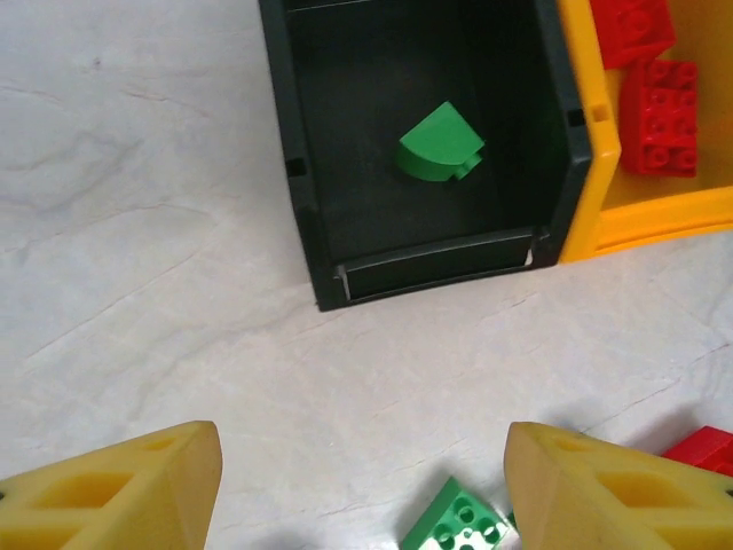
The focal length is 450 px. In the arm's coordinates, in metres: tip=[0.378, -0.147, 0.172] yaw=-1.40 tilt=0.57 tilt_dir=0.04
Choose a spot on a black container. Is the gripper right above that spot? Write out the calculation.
Black container: pixel (362, 68)
Where the gripper would land: (338, 374)
Error right in the image ~ 0.013 m
Error up in the image ~ 0.169 m
Image right, in the arm's axes = (cos(yaw), sin(yaw)) = (cos(-1.40), sin(-1.40)) = (0.170, -0.985)
Image up, in the arm's axes = (-sin(yaw), cos(yaw)) = (0.985, 0.170)
Move = error right * image right + error up * image up = 0.013 * (0.170, -0.985) + 0.169 * (0.985, 0.170) = (0.169, 0.016) m
Goal = tip + move = (0.378, -0.147) + (0.169, 0.016) = (0.547, -0.131) m
Length of the move = sqrt(0.169**2 + 0.016**2) = 0.170 m
Lined up (within 0.02 m)? 0.170 >= 0.02, so no
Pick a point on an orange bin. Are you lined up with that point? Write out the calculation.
Orange bin: pixel (627, 211)
Where the gripper would land: (338, 374)
Error right in the image ~ 0.133 m
Error up in the image ~ 0.078 m
Image right, in the arm's axes = (cos(yaw), sin(yaw)) = (cos(-1.40), sin(-1.40)) = (0.170, -0.985)
Image up, in the arm's axes = (-sin(yaw), cos(yaw)) = (0.985, 0.170)
Move = error right * image right + error up * image up = 0.133 * (0.170, -0.985) + 0.078 * (0.985, 0.170) = (0.099, -0.118) m
Goal = tip + move = (0.378, -0.147) + (0.099, -0.118) = (0.477, -0.265) m
Length of the move = sqrt(0.099**2 + (-0.118)**2) = 0.154 m
Lined up (within 0.02 m)? 0.154 >= 0.02, so no
